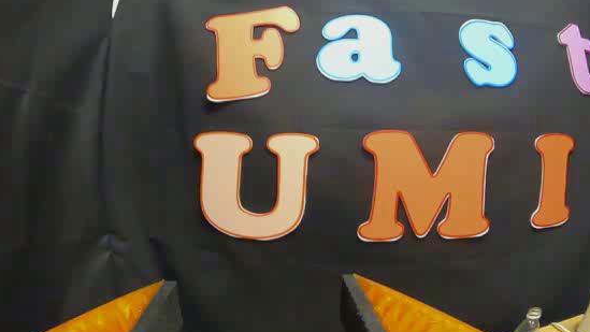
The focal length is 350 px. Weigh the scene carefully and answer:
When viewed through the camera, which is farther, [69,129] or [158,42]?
[158,42]

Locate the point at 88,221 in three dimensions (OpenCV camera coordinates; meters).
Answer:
(-0.501, 0.172, 0.731)

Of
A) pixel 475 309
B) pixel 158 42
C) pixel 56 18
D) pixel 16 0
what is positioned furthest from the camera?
pixel 158 42

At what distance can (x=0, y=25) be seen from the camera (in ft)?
1.368

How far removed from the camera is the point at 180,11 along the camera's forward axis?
2.943 ft

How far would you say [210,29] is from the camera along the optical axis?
0.881 metres

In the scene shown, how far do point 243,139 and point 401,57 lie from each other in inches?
18.74

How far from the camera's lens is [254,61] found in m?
0.860

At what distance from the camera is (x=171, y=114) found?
0.874 m

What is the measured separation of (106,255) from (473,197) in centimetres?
94.1

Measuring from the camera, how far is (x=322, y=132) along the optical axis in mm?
822

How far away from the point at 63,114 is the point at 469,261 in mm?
1076

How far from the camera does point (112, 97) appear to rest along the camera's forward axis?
82.8 centimetres

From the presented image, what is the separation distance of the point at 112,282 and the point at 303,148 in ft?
2.070

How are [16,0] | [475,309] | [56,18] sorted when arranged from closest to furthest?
[16,0], [56,18], [475,309]

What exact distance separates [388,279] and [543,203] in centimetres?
49.7

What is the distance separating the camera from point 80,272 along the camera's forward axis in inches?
26.39

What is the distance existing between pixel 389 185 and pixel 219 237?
44.1cm

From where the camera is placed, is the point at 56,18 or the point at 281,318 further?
the point at 281,318

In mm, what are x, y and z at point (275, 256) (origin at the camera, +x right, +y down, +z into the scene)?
(-43, 253, 818)

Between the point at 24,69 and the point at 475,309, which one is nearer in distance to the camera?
the point at 24,69

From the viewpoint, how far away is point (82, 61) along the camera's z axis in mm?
720

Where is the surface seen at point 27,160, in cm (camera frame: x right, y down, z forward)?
(-53.3, 0.5, 53.9)
